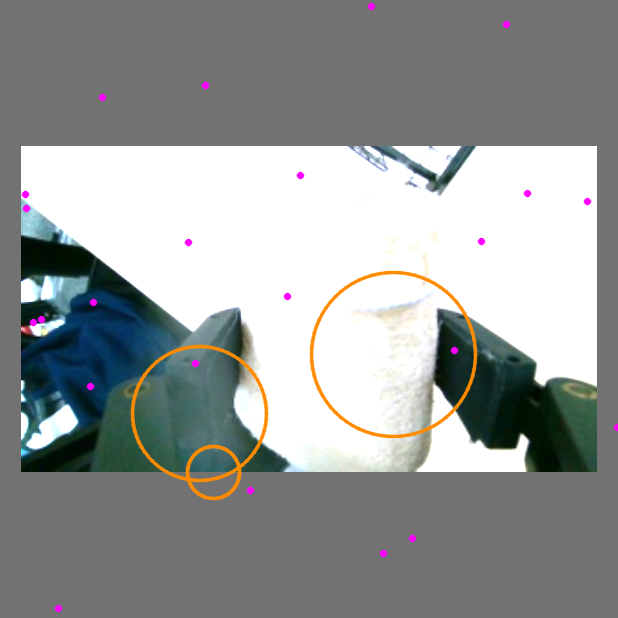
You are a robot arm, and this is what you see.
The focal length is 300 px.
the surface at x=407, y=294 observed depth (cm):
7.2
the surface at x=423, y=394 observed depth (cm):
7.8
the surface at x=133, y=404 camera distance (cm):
6.0
